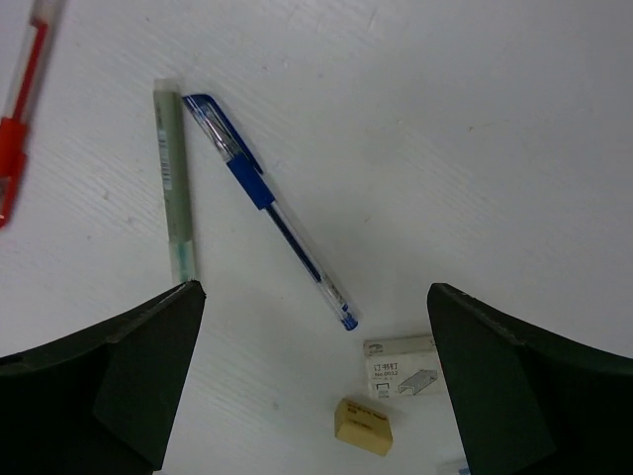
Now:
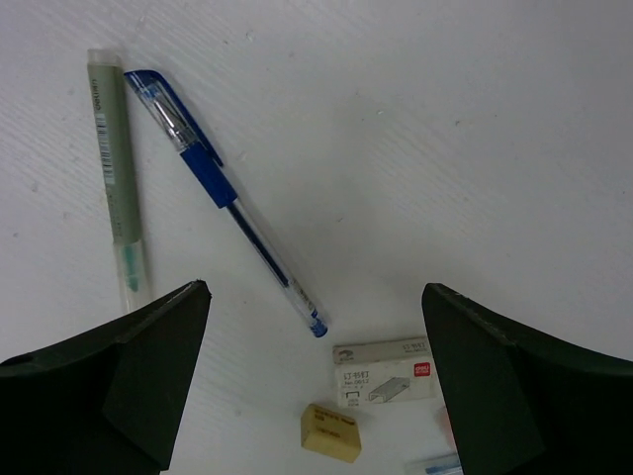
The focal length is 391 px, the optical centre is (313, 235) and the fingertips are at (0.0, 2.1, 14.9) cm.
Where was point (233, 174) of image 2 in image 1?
[271, 180]
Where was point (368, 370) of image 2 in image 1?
[397, 362]
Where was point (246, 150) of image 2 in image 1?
[283, 159]
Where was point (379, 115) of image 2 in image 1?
[399, 124]
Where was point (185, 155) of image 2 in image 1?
[230, 164]
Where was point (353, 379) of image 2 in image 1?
[383, 371]
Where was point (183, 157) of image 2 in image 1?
[229, 166]
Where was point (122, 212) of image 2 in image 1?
[177, 214]
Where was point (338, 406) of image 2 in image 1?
[370, 398]
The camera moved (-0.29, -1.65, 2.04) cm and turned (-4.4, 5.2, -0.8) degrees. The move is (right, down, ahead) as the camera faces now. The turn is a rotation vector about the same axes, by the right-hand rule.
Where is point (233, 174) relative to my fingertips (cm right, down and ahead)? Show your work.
In image 1: (271, 180)
Lens distortion: small
Without the rotation = (271, 180) rotated by (4.4, -5.2, 0.8) degrees = (235, 147)
Disparity in y = 147 - 174 = -27 px
Pixels from centre = 147 - 235 = -88 px
Depth = (focal length * move down - pixels from centre * move ahead) / disparity = (391 * (-1.65) - (-88) * 2.04) / (-27) = (-645.15 - (-179.52)) / (-27) = -465.63 / (-27) = 17.2 cm
Right of the camera = (x - centre x) * depth / focal length = (233 - 313) * 17.2 / 391 = -3.5 cm
Down from the camera = (y - centre y) * depth / focal length = (174 - 235) * 17.2 / 391 = -2.7 cm
Offset = (right, down, depth) - fingertips = (-3.5, -2.7, 17.2) - (0.0, 2.1, 14.9) = (-3.5, -4.8, 2.3) cm
Between the fingers? no
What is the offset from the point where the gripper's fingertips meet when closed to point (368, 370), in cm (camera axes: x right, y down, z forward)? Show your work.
In image 1: (397, 362)
Lens distortion: small
Without the rotation = (397, 362) rotated by (4.4, -5.2, 0.8) degrees = (358, 329)
Disparity in y = 329 - 370 = -41 px
Pixels from centre = 329 - 235 = 94 px
Depth = (focal length * move down - pixels from centre * move ahead) / disparity = (391 * (-1.65) - 94 * 2.04) / (-41) = (-645.15 - 191.76) / (-41) = -836.91 / (-41) = 20.4 cm
Right of the camera = (x - centre x) * depth / focal length = (368 - 313) * 20.4 / 391 = 2.9 cm
Down from the camera = (y - centre y) * depth / focal length = (370 - 235) * 20.4 / 391 = 7.0 cm
Offset = (right, down, depth) - fingertips = (2.9, 7.0, 20.4) - (0.0, 2.1, 14.9) = (2.9, 4.9, 5.5) cm
Between the fingers? no
